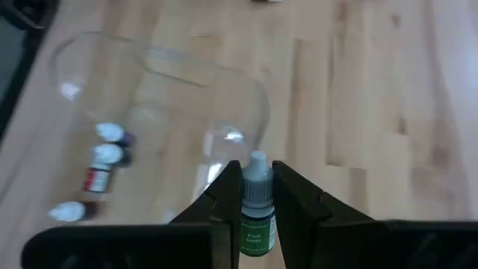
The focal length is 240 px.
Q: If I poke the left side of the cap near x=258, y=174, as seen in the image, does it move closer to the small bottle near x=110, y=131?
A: No
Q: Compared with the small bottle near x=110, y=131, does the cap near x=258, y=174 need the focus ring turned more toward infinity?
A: No
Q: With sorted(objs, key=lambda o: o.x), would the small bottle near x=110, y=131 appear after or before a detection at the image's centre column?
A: Before
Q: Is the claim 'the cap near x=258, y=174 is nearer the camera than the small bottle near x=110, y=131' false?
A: No
